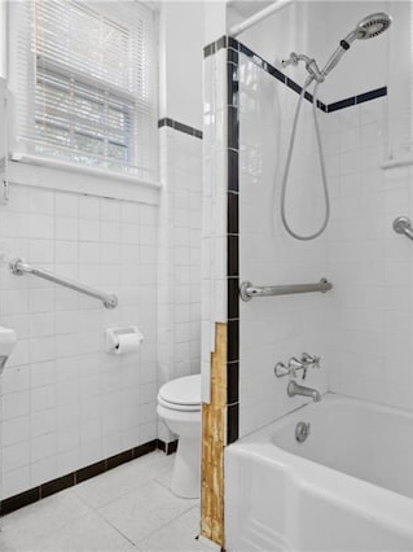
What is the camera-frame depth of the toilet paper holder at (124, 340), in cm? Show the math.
Edges: (105, 339), (143, 339)
Physical size across the view ≈ 19.0 cm
Size in pixels = 143 − 105 = 38 px
Focal length ≈ 390 px
Depth = focal length × physical size ÷ size in pixels = 390 × 19.0 ÷ 38 = 195.0 cm
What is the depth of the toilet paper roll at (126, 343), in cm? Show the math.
Edges: (115, 343), (141, 343)
Physical size across the view ≈ 12.8 cm
Size in pixels = 141 − 115 = 26 px
Depth = focal length × physical size ÷ size in pixels = 390 × 12.8 ÷ 26 = 192.0 cm
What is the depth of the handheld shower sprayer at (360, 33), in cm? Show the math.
Edges: (320, 70), (390, 16)
Physical size across the view ≈ 29.7 cm
Size in pixels = √((390 − 320)² + (70 − 16)²) = 88 px
Depth = focal length × physical size ÷ size in pixels = 390 × 29.7 ÷ 88 = 131.6 cm
